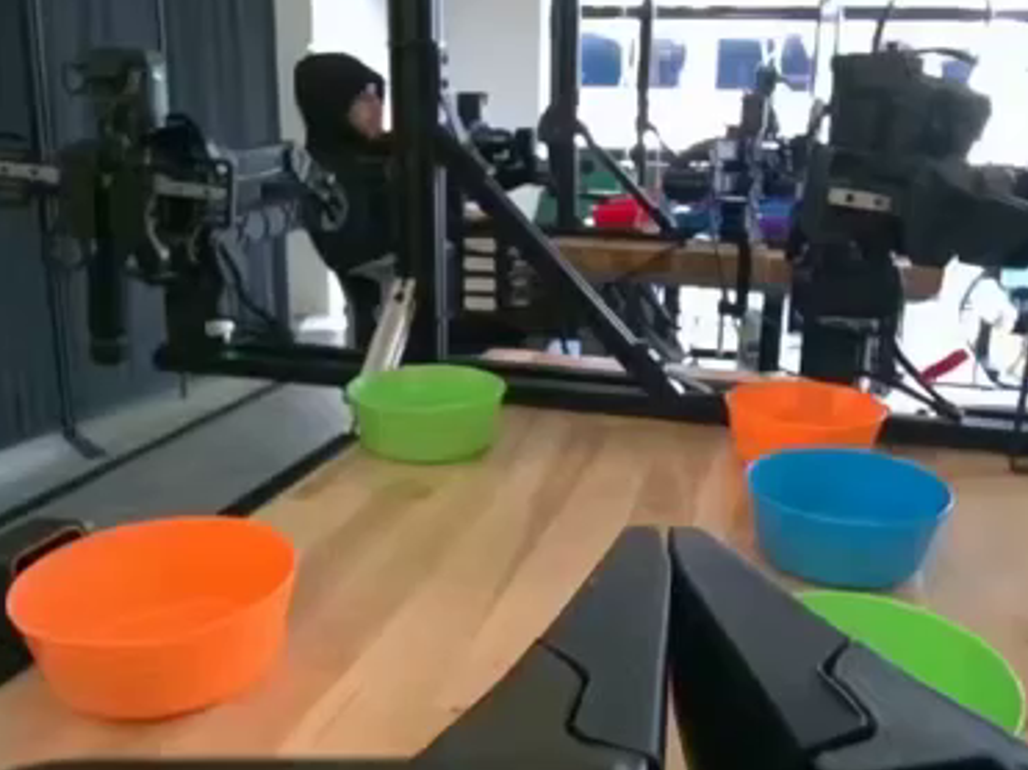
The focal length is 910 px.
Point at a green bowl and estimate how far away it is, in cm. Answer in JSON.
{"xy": [428, 403], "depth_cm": 72.3}
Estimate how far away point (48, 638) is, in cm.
35.3
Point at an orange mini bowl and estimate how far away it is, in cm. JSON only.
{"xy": [145, 607], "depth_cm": 43.5}
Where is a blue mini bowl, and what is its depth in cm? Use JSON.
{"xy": [835, 547], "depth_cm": 49.2}
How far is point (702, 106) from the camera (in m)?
3.690
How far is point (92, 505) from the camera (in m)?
2.529
